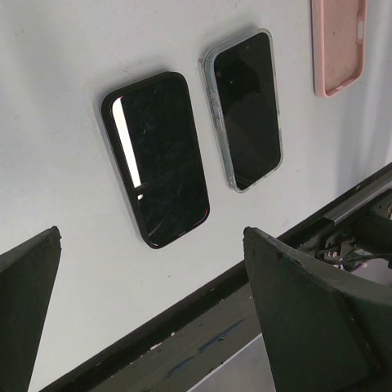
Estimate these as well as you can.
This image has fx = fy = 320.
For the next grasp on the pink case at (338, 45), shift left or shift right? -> I'd say right.
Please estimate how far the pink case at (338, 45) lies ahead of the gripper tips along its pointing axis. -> Roughly 282 millimeters ahead of the tips.
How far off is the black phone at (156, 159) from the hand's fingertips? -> Distance is 133 millimeters.
